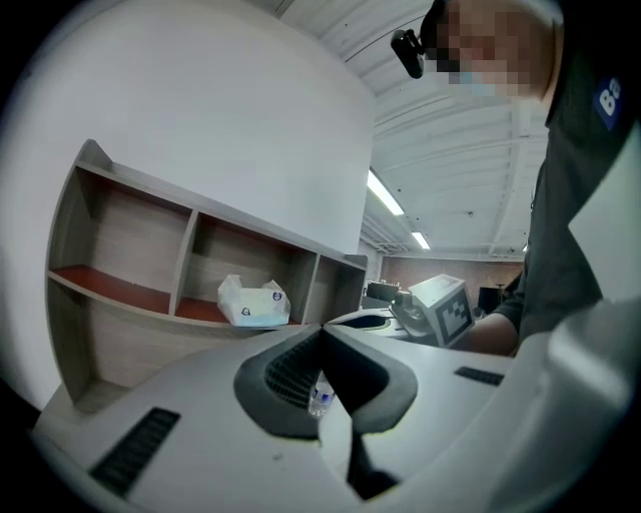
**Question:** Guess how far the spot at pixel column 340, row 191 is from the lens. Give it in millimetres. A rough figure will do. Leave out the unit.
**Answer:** 672

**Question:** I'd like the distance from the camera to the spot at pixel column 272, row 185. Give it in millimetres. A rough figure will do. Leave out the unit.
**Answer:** 458

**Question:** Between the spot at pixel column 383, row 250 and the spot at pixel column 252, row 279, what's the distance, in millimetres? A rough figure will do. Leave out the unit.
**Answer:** 5226

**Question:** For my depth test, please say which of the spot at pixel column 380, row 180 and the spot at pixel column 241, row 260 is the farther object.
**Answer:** spot at pixel column 380, row 180

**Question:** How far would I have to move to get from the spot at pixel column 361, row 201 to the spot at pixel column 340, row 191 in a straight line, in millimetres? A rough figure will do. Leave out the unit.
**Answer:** 173

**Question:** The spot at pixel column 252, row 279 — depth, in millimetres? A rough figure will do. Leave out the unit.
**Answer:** 429

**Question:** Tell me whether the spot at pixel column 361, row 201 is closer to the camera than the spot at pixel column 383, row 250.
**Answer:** Yes

